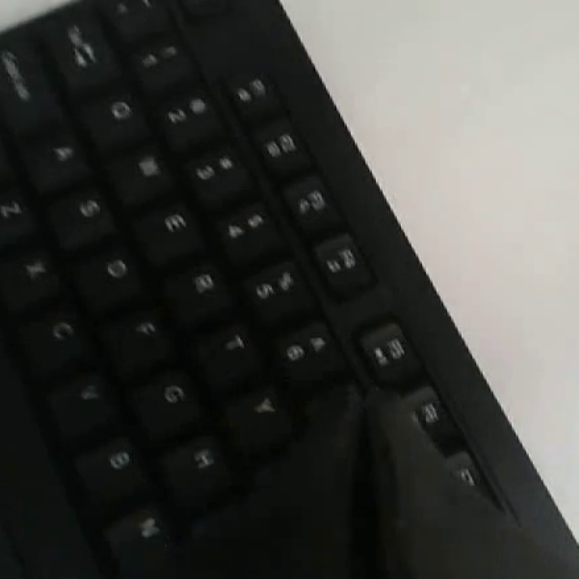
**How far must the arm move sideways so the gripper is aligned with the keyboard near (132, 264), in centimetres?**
6.0 cm left, approximately.

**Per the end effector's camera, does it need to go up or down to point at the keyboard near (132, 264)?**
Nudge it up.

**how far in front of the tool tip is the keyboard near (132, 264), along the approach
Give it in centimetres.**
Approximately 6.4 cm.

